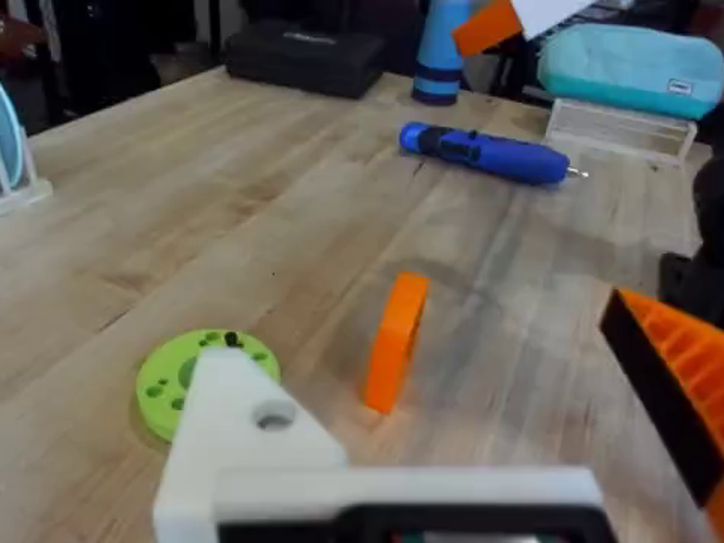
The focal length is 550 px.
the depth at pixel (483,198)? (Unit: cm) The depth is 63.0cm.
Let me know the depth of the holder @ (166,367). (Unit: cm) That's 35.1cm.
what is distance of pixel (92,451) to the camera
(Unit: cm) Somewhere near 31.8cm.
